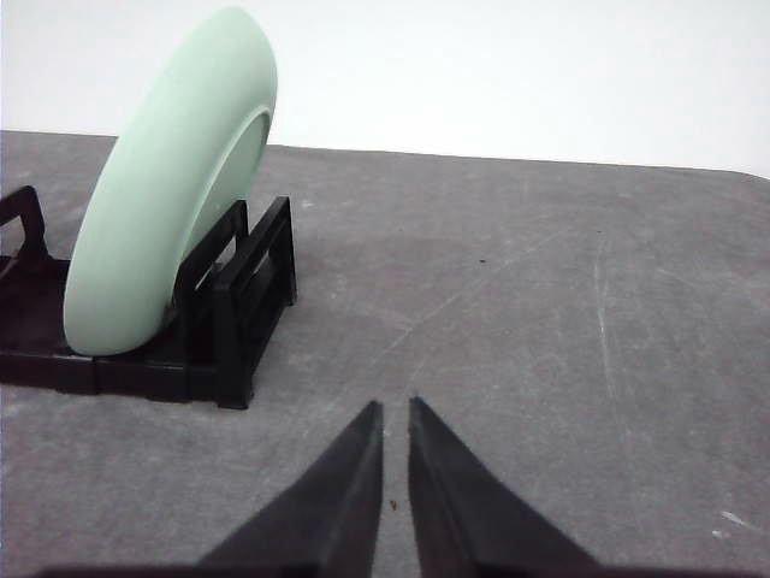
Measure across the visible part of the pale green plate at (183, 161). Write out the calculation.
Real size ≈ 17.2 cm
Edge pixels: (69, 343), (266, 39)
Size in pixels = sqrt((266 - 69)^2 + (343 - 39)^2) = 362 px
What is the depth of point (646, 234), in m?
0.516
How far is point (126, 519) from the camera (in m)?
0.236
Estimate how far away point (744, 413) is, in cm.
31.0
